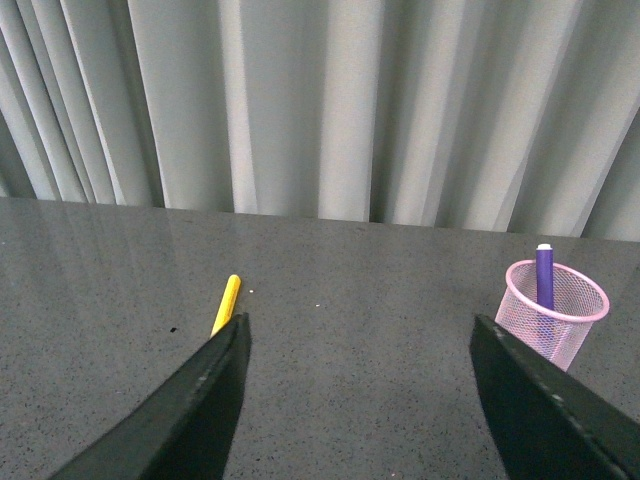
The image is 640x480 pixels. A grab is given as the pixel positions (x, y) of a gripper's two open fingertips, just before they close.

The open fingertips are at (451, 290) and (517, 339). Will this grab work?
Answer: No

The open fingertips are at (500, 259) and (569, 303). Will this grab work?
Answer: Yes

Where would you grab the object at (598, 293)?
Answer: [[507, 327], [606, 336]]

